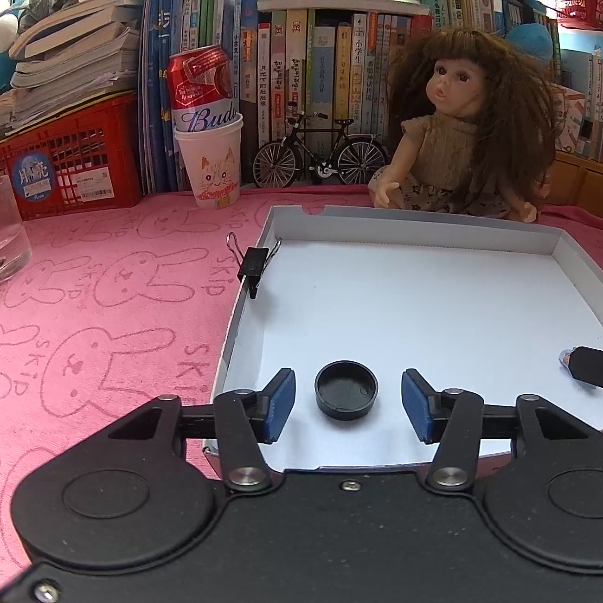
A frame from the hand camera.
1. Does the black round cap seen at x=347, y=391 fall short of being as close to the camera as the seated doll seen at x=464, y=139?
no
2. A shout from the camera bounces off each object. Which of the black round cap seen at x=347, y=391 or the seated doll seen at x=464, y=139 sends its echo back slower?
the seated doll
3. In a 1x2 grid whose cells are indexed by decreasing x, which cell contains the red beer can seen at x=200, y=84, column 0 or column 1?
column 1
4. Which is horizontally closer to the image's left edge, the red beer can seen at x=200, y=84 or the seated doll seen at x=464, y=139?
the red beer can
